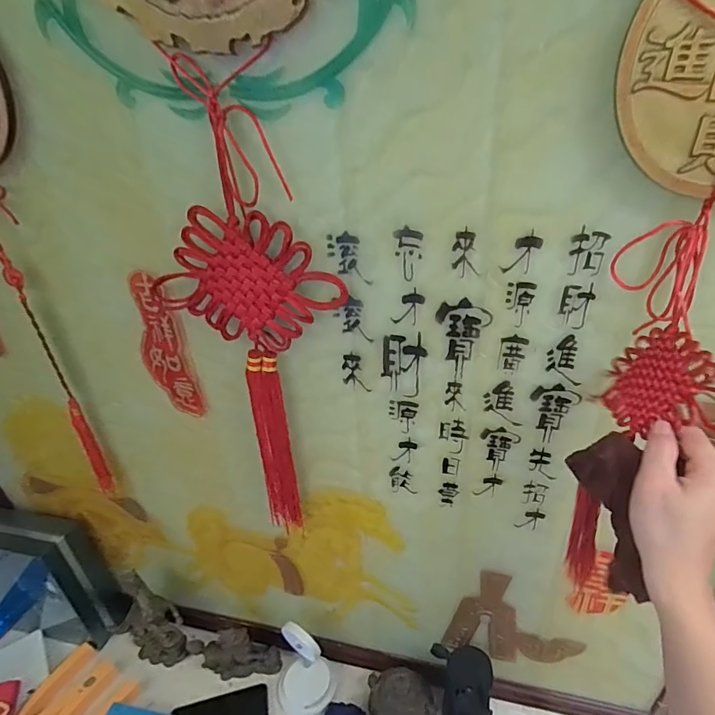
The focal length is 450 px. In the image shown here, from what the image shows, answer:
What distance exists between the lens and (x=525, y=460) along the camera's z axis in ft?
1.672

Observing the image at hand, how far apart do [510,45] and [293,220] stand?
9.12 inches

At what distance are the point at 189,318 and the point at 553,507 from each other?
0.498 metres

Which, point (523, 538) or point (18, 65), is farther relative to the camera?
point (523, 538)

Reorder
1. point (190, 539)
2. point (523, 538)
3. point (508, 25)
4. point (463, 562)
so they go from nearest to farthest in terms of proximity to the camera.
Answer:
point (508, 25) < point (523, 538) < point (463, 562) < point (190, 539)

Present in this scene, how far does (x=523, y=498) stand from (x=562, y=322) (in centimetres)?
23.9

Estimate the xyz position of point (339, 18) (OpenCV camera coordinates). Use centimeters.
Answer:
(-1.1, -25.7, 36.9)

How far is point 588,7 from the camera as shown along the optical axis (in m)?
0.319

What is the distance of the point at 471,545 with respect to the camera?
1.993 ft

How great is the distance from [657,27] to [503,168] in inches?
5.08

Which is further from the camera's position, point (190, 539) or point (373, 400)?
point (190, 539)

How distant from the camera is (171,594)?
0.844 m

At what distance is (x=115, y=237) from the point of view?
0.605 m

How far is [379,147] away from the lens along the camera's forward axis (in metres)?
0.408

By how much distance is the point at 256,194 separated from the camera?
45.5 cm

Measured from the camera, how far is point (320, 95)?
0.400 m

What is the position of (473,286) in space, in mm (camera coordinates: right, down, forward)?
(115, -67, 436)

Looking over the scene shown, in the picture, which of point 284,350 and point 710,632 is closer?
point 710,632

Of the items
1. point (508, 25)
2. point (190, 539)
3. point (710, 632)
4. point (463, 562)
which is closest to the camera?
point (710, 632)

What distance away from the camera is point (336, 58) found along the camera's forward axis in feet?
1.261

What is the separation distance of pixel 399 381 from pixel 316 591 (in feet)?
1.541

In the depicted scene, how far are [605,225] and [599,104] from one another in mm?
91

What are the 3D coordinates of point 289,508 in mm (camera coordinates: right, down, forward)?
(-95, 220, 651)
